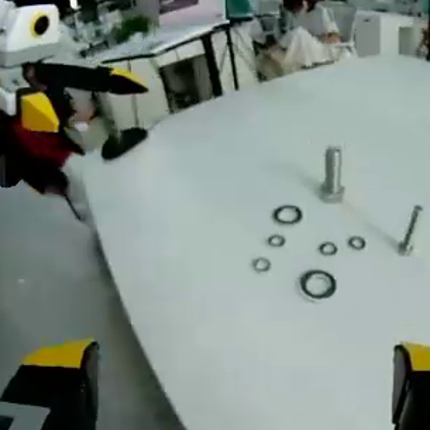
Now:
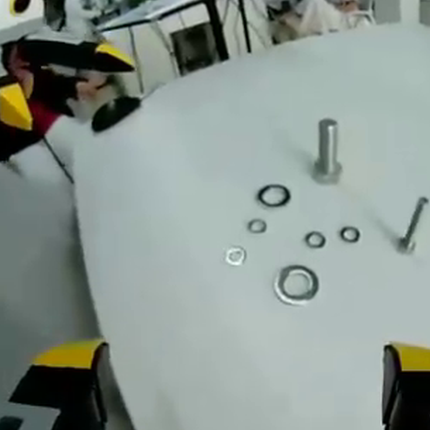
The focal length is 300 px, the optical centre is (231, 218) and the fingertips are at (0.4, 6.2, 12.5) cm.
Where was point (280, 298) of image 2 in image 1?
[304, 297]
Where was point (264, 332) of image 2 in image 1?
[292, 327]
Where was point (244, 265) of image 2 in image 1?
[269, 272]
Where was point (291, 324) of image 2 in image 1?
[314, 320]
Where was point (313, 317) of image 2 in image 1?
[333, 314]
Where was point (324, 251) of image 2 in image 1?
[337, 257]
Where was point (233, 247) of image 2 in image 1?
[257, 258]
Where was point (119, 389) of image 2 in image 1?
[166, 397]
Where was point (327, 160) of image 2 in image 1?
[333, 182]
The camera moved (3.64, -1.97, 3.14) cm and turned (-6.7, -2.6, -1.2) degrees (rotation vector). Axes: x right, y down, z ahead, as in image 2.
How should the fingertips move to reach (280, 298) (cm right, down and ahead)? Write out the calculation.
Match in image 1: (304, 297)
Lens distortion: too large to triangulate
Estimated depth ≈ 22.5 cm
Right of the camera ≈ 3.8 cm
Down from the camera ≈ 6.3 cm
From the fingertips = (right, down, depth) - fingertips = (3.8, 6.3, 22.5) - (0.4, 6.2, 12.5) = (3.4, 0.1, 10.0) cm
Between the fingers? no
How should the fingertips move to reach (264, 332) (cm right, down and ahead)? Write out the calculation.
Match in image 1: (292, 327)
Lens distortion: small
Corrected for the turn = (292, 327) rotated by (6.7, 2.6, 1.2) degrees = (302, 291)
Shift in y = 291 - 332 = -41 px
Pixels from centre = 291 - 218 = 73 px
Depth = (focal length × move down - pixels from centre × move ahead) / shift = (300 × (-1.97) - 73 × 3.14) / (-41) = (-591 - 229.22) / (-41) = -820.22 / (-41) = 20.0 cm
Right of the camera ≈ 2.3 cm
Down from the camera ≈ 8.0 cm
From the fingertips = (right, down, depth) - fingertips = (2.3, 8.0, 20.0) - (0.4, 6.2, 12.5) = (1.9, 1.8, 7.5) cm
Between the fingers? no
